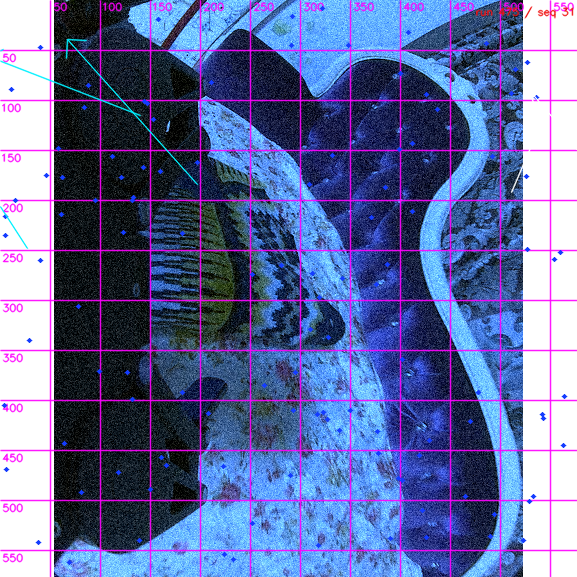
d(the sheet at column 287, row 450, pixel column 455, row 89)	33.9 inches
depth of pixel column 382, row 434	13.6 inches
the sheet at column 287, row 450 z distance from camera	9.0 inches
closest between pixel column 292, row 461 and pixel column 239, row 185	Pixel column 292, row 461
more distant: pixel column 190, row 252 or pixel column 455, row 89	Pixel column 455, row 89
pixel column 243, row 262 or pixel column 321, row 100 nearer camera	Pixel column 243, row 262
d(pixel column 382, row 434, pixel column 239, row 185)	15.6 inches
